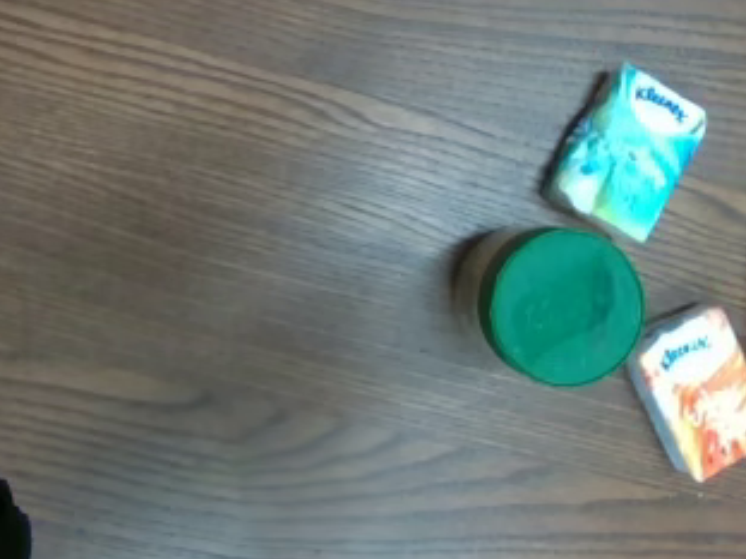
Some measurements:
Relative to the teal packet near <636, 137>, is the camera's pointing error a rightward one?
no
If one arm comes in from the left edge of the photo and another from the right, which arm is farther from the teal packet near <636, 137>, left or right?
left
